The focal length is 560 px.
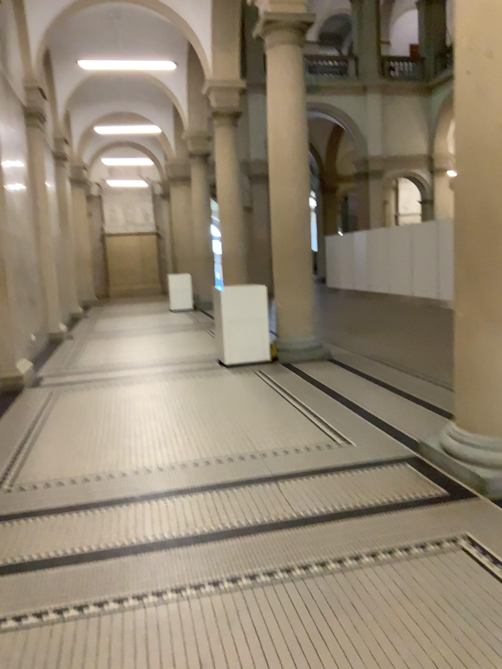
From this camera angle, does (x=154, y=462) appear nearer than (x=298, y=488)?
No

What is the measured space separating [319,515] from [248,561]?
561 mm

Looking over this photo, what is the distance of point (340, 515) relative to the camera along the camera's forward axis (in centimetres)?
295

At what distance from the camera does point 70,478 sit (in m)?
3.72

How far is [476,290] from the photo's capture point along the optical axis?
3.10 meters

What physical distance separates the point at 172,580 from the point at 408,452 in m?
1.94

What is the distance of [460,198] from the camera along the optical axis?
10.4ft

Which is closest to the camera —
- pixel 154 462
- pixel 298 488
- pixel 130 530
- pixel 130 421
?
pixel 130 530

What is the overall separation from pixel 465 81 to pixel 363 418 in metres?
2.50

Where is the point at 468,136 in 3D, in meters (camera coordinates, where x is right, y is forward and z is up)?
(1.20, 3.11, 1.09)

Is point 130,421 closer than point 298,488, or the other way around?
point 298,488

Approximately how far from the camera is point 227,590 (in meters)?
2.35

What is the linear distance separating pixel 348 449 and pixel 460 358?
1.06 metres

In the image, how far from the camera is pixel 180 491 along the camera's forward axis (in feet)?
11.1

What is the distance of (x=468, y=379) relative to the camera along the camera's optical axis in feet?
10.7

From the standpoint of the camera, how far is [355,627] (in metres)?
2.07

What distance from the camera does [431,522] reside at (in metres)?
2.82

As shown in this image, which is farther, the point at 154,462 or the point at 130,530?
the point at 154,462

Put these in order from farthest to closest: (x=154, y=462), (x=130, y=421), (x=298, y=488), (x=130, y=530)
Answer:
(x=130, y=421)
(x=154, y=462)
(x=298, y=488)
(x=130, y=530)

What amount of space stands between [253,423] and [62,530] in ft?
6.26

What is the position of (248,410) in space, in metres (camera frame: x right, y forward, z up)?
(-0.03, 4.88, -0.68)

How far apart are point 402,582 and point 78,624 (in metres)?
1.31

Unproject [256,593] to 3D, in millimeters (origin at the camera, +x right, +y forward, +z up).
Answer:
(17, 2312, -1075)
